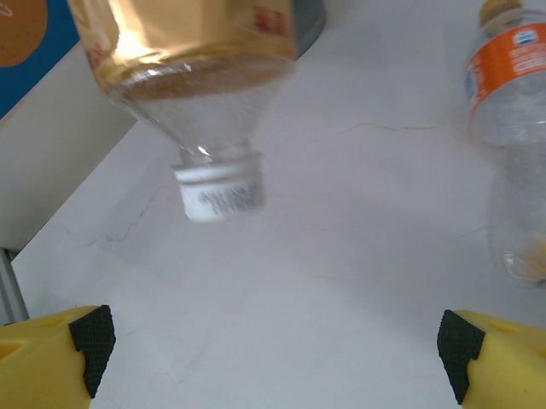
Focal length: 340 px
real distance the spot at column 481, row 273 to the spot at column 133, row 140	0.53 metres
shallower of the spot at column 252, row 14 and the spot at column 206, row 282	the spot at column 252, row 14
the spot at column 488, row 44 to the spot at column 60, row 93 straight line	0.62 metres
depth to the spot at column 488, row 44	0.24 metres
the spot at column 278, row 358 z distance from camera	0.26 metres
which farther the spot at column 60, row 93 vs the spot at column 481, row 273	the spot at column 60, row 93
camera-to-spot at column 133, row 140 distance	0.56 metres
